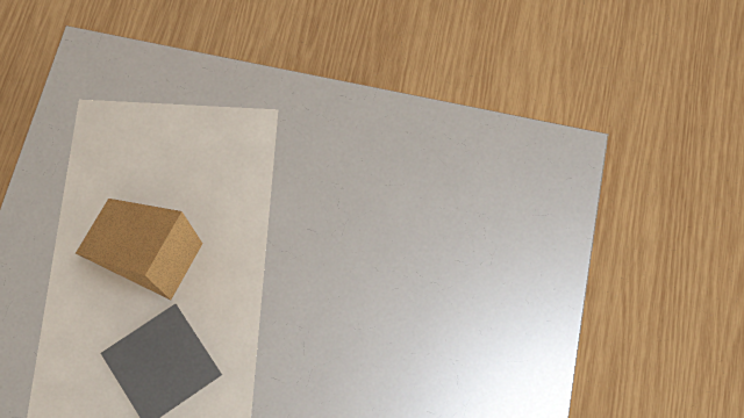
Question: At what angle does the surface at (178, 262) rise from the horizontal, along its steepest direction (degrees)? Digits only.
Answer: 90

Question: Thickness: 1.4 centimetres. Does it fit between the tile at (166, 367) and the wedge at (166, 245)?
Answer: No

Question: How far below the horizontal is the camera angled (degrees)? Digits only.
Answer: 73

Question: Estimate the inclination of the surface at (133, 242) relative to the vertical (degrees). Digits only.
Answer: 45

